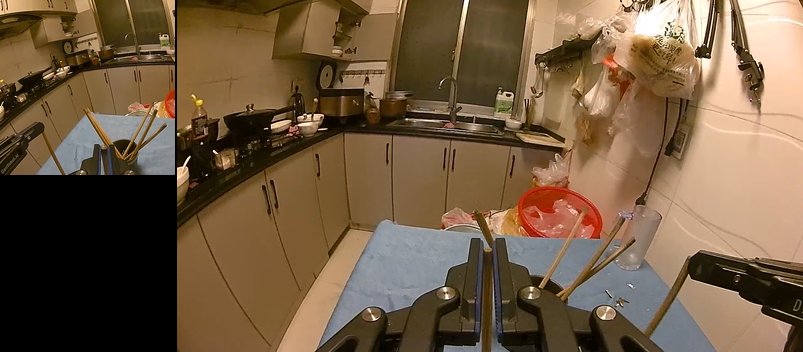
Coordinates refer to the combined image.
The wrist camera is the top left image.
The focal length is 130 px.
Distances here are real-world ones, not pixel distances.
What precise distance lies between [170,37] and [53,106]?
1807mm

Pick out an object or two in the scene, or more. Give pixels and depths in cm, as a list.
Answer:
- black holder [123, 144]: 32.0 cm

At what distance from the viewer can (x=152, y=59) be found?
1.30m

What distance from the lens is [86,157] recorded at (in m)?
0.41

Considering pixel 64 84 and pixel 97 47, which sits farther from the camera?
pixel 97 47

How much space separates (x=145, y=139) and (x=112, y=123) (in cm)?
18.2

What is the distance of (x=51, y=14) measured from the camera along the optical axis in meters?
1.59

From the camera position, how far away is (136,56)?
1.73 meters

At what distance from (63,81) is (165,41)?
1499 mm

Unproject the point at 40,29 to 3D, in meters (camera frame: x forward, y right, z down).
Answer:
(1.550, -0.632, -0.804)

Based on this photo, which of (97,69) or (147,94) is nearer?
(147,94)

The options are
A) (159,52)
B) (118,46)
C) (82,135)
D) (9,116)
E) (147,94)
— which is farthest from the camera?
(118,46)

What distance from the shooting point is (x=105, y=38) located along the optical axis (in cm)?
207.2

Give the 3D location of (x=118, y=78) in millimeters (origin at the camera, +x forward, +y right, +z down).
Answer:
(1546, 366, -117)

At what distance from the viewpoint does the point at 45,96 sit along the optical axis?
48.18 inches

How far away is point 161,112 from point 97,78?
1.06 metres

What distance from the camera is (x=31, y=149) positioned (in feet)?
3.29

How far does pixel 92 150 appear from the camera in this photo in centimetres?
43.6
